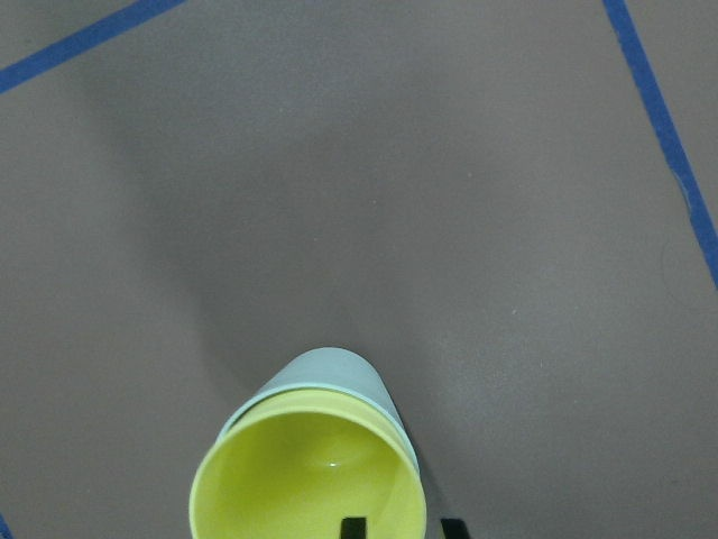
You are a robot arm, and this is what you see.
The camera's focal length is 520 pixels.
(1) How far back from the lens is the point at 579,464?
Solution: Approximately 27.5 centimeters.
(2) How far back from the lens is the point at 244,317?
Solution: Approximately 26.8 centimeters.
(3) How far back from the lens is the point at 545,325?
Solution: Approximately 26.7 centimeters.
